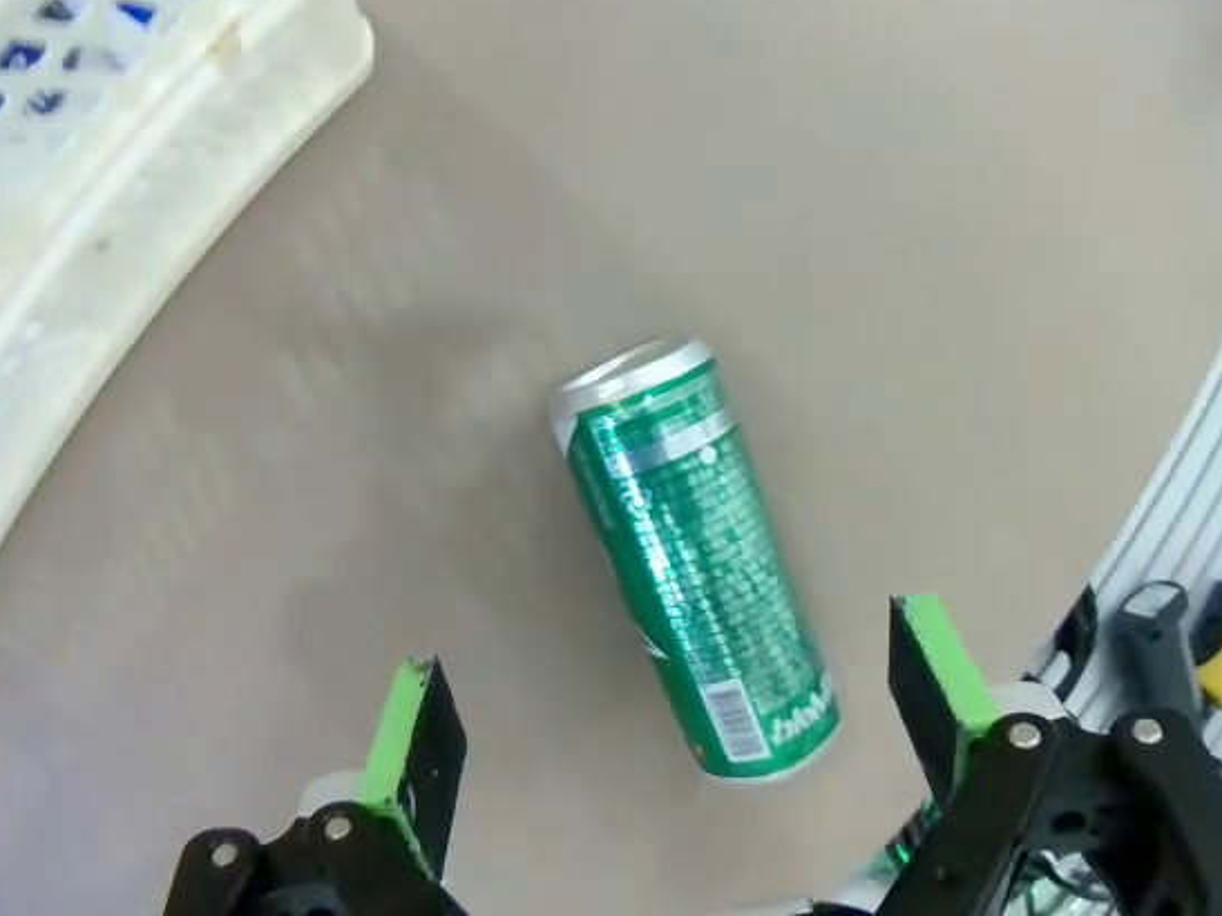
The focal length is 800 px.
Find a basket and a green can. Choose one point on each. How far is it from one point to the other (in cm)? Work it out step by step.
Basket: at (146, 27), depth ≈ 10.6 cm
Green can: at (646, 430), depth ≈ 21.8 cm
Difference across the image ≈ 10.8 cm
Depth difference = 21.8 - 10.6 = 11.2 cm
Total distance = √(difference across the image² + depth difference²) = √(10.8² + 11.2²) = 15.6 cm
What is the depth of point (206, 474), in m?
0.25
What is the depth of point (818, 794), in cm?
30.5
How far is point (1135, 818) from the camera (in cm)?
8.2
